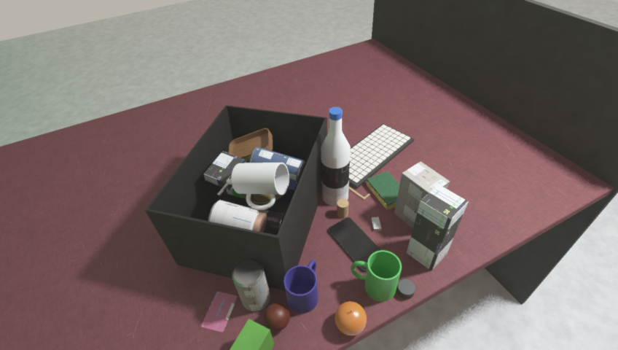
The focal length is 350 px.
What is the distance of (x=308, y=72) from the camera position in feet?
5.121

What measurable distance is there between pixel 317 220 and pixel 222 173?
0.288 metres

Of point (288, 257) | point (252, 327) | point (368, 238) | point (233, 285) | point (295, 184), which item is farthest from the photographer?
point (295, 184)

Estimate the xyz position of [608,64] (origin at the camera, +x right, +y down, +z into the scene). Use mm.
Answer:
(775, -286, 907)

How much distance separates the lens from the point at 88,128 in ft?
4.397

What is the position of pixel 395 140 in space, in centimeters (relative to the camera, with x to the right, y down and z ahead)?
(28.9, -11.6, 117.3)

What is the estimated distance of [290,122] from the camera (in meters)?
0.981

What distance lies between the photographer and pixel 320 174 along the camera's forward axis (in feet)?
3.192

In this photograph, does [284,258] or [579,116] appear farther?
[579,116]

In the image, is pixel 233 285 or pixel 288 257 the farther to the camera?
pixel 233 285

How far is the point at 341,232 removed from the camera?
931 mm

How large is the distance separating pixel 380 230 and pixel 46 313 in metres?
0.832

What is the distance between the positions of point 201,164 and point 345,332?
54.0cm

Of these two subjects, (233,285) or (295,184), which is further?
(295,184)

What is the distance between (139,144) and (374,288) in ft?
3.161

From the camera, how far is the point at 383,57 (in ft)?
5.321

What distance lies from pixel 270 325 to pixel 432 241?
39.8 cm

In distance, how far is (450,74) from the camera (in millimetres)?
1401

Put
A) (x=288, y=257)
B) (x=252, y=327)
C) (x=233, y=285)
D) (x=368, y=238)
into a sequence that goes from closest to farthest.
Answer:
(x=252, y=327), (x=288, y=257), (x=233, y=285), (x=368, y=238)

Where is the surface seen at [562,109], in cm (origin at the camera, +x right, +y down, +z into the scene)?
(76.1, -19.8, 105.3)

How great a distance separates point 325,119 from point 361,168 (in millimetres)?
232

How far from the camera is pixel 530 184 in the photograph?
102.8 cm

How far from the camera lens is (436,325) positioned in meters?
1.464
